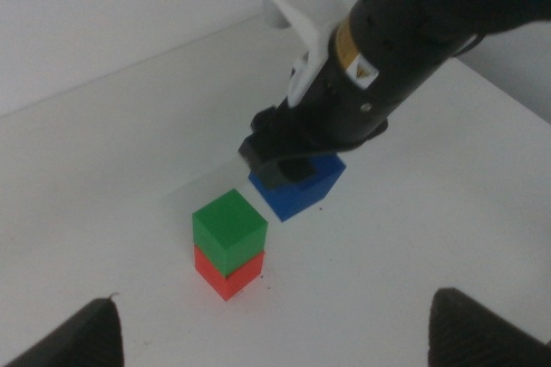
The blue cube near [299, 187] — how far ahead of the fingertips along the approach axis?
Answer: Around 264 millimetres forward.
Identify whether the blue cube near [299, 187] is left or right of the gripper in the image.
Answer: Going by the photo, right.
